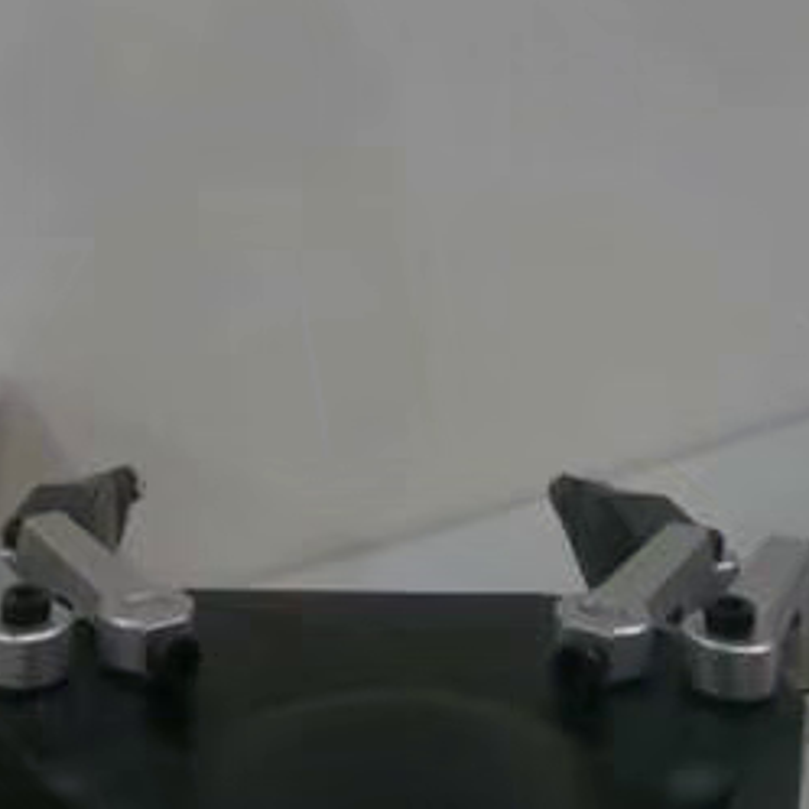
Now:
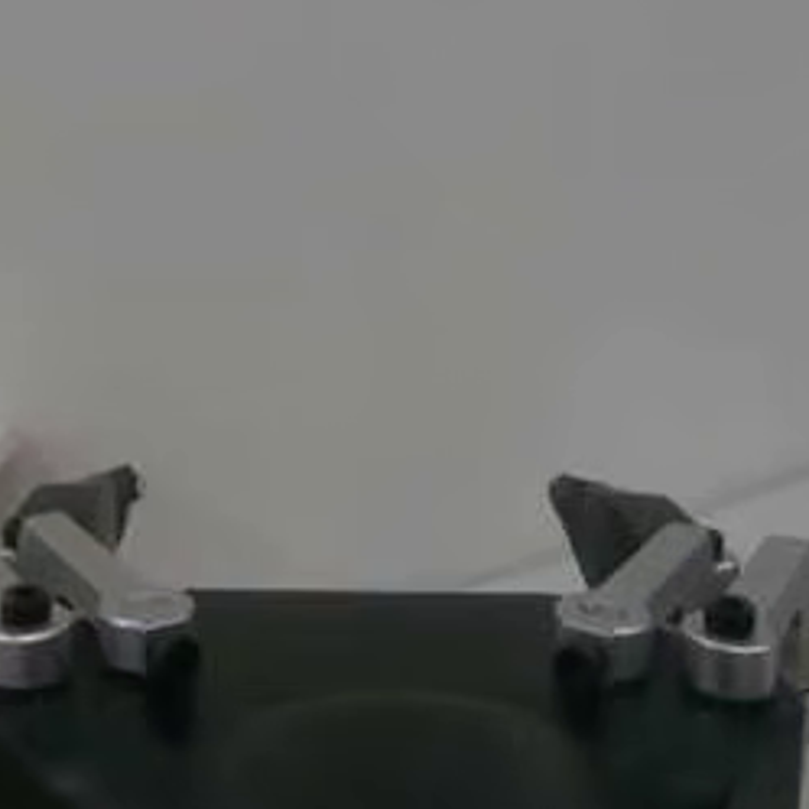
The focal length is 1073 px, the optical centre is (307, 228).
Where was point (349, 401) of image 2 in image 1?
[324, 350]
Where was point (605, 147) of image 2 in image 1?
[577, 105]
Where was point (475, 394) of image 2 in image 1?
[447, 345]
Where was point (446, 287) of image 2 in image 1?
[420, 240]
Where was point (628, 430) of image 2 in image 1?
[594, 381]
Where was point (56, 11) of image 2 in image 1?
out of view
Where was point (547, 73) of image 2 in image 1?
[521, 31]
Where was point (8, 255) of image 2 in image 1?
out of view
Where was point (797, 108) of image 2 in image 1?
[764, 70]
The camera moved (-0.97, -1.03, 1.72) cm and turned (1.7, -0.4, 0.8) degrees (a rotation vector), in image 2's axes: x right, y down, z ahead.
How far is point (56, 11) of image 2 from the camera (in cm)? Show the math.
In image 1: out of view, so can't triangulate
Depth ≈ 68.0 cm
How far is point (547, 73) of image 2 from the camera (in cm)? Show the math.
In image 1: (521, 31)
Lens distortion: small
Without the rotation = (521, 31) rotated by (-1.7, 0.4, -0.8) degrees = (525, 60)
Disparity in x = 525 - 547 = -22 px
Pixels from centre = 525 - 307 = 218 px
Depth = (focal length · move right - pixels from centre · move ahead) / disparity = (1073 · (-0.97) - 218 · 1.72) / (-22) = (-1040.81 - 374.96) / (-22) = -1415.77 / (-22) = 64.4 cm
